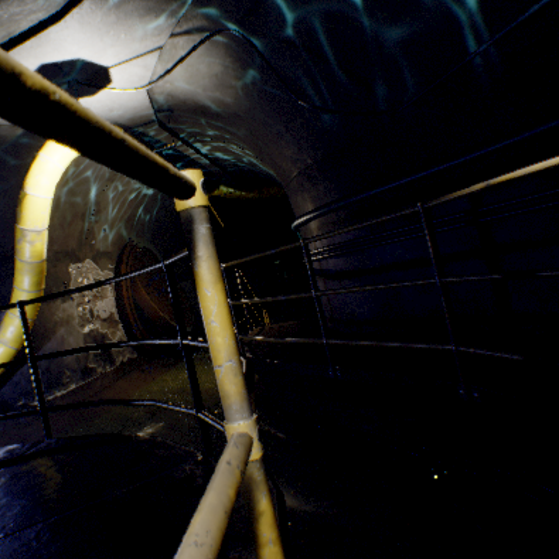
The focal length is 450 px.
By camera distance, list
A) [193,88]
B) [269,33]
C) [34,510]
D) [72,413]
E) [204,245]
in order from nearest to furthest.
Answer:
[204,245] → [34,510] → [269,33] → [193,88] → [72,413]

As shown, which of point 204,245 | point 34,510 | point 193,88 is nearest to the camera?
point 204,245

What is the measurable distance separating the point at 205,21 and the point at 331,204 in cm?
251

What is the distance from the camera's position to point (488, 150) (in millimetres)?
4067

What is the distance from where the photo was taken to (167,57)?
529 cm

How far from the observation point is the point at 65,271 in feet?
26.7

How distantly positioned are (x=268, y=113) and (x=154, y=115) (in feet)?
6.61

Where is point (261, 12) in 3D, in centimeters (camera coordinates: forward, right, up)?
(454, -21, 272)

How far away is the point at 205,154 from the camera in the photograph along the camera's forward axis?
994 centimetres

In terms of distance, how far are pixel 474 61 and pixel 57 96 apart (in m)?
4.35

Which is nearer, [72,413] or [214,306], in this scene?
[214,306]

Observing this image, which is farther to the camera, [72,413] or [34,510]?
[72,413]

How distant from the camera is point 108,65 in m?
4.95

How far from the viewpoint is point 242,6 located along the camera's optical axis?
449 cm

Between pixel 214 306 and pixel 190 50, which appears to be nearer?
pixel 214 306

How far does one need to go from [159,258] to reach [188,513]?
34.8ft

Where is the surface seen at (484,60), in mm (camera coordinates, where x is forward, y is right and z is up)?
(3918, 1635, 1799)

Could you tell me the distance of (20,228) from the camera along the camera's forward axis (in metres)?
5.79

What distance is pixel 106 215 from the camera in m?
9.38

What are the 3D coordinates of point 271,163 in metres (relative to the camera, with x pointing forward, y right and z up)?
(6.98, -0.17, 1.80)

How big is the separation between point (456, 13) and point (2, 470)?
5.05 meters

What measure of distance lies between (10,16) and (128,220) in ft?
22.6

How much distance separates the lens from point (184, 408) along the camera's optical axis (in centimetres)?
291
